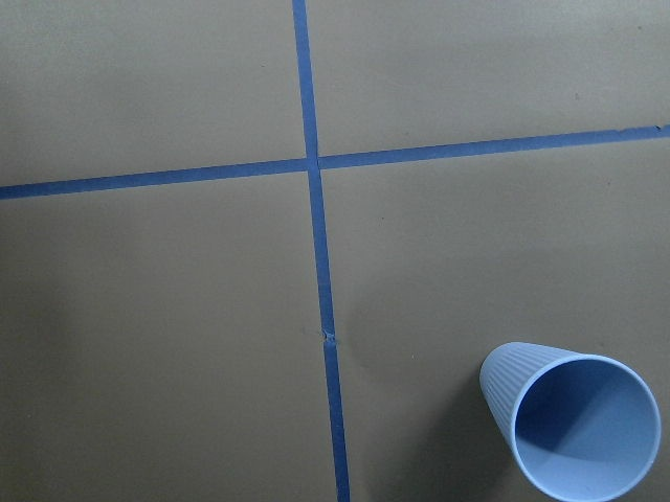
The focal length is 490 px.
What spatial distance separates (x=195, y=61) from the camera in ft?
1.222

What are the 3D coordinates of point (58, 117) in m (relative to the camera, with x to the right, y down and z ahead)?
(-0.213, -0.105, 0.373)

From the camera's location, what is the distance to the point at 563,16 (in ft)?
1.214

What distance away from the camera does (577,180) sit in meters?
0.370

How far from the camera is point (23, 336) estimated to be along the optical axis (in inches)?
14.70

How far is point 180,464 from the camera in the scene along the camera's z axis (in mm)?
372

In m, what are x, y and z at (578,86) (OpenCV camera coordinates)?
(0.185, -0.128, 0.370)

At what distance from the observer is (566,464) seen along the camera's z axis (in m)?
0.303

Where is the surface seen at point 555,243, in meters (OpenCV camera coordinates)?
(0.167, -0.008, 0.370)

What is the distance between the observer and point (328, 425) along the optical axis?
37.1 centimetres

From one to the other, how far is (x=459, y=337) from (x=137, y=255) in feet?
0.830

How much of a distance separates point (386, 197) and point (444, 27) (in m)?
0.137

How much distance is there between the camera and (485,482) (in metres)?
0.370

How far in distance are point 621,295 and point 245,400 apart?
11.70 inches

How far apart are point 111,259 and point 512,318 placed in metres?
0.309

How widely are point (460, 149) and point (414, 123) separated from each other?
0.040 metres

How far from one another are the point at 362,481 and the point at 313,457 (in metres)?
0.042

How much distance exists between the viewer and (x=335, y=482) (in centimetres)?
37.1
